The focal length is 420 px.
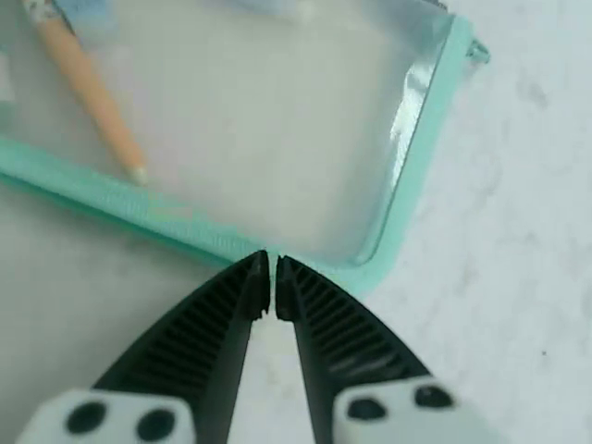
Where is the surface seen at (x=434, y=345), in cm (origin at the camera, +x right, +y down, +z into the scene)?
(5.3, 5.0, 16.9)

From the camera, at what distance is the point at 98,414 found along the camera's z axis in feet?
0.25

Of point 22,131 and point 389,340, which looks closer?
point 389,340

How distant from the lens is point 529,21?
219 millimetres

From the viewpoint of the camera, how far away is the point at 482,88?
0.20m

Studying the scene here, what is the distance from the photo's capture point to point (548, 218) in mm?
192

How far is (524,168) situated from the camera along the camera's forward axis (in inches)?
7.67

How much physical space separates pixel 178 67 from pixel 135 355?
0.13 metres

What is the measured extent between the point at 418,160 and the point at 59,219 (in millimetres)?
146

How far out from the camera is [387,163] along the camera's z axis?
7.28 inches

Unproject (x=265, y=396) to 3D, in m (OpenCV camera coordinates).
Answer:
(-0.013, 0.063, 0.151)

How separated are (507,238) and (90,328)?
0.17m

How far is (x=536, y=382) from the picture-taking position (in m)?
0.17

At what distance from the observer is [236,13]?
188mm

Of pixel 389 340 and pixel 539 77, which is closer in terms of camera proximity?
pixel 389 340

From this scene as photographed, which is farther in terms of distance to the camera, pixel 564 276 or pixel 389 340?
pixel 564 276

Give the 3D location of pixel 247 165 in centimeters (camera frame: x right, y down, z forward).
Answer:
(-2.3, -2.4, 17.3)

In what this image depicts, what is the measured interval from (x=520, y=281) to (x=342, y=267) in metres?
0.08

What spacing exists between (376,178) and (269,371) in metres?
0.09

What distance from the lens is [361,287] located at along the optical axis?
0.539 feet

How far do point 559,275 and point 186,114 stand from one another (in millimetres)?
179
